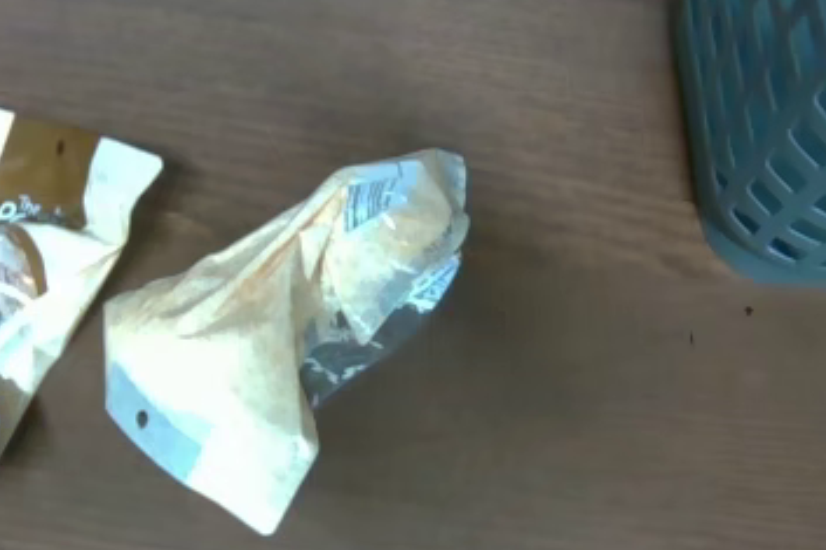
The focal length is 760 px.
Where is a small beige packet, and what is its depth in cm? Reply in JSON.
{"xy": [237, 340], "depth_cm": 31.5}
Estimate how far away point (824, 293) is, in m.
0.42
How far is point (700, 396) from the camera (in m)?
0.39
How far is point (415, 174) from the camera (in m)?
0.36
